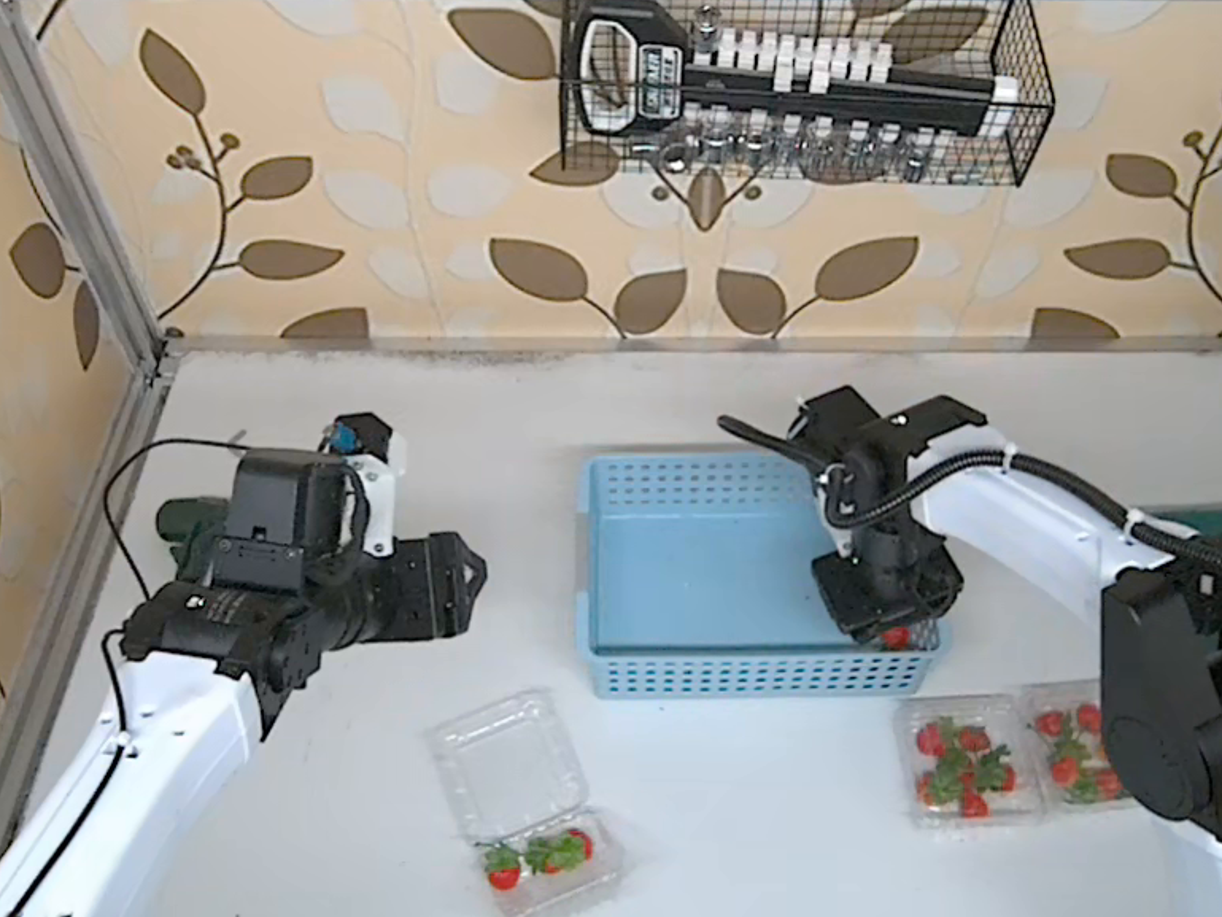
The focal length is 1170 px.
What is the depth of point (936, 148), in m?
0.889
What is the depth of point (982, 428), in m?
0.734
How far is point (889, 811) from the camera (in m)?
0.917
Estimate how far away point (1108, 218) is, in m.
1.145
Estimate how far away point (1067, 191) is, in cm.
112.6
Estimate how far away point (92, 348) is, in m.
1.209
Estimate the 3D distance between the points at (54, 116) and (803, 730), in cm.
85.3
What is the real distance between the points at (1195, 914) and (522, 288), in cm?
84.9
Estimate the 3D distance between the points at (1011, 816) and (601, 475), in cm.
43.6
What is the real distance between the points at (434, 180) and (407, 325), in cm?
19.1
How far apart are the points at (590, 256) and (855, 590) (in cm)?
47.9
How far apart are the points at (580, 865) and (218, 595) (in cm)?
40.4
